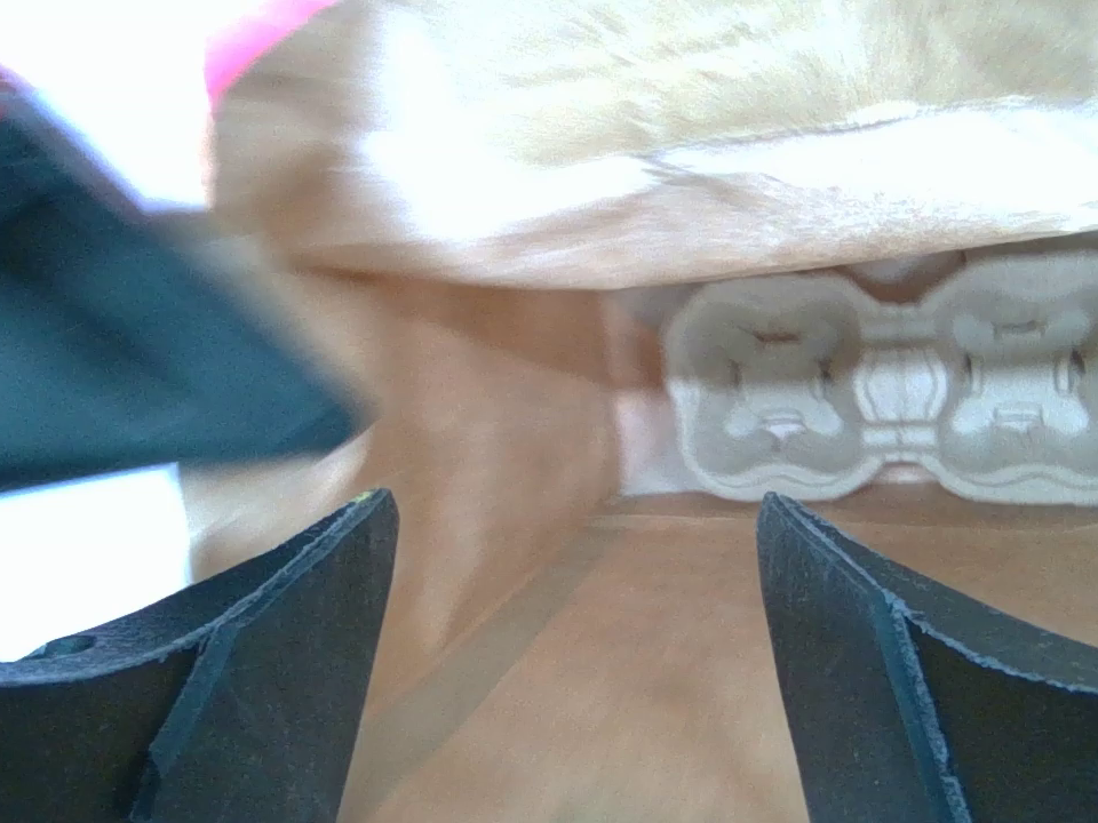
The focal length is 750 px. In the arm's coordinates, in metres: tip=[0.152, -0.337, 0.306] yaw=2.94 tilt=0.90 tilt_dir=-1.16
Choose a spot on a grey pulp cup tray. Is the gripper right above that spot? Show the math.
Grey pulp cup tray: pixel (938, 378)
Where the gripper would land: (916, 375)
Offset right in the image ≈ 0.011 m
Offset up in the image ≈ -0.001 m
Image right, in the arm's axes = (cos(yaw), sin(yaw)) = (cos(2.94), sin(2.94)) = (-0.980, 0.200)
Image up, in the arm's axes = (-sin(yaw), cos(yaw)) = (-0.200, -0.980)
Move = offset right * image right + offset up * image up = 0.011 * (-0.980, 0.200) + (-0.001) * (-0.200, -0.980) = (-0.011, 0.003) m
New position = tip + move = (0.152, -0.337) + (-0.011, 0.003) = (0.141, -0.334) m
Length of the move = sqrt((-0.011)^2 + 0.003^2) = 0.011 m
Lined up (within 0.02 m)? 0.011 < 0.02, so yes
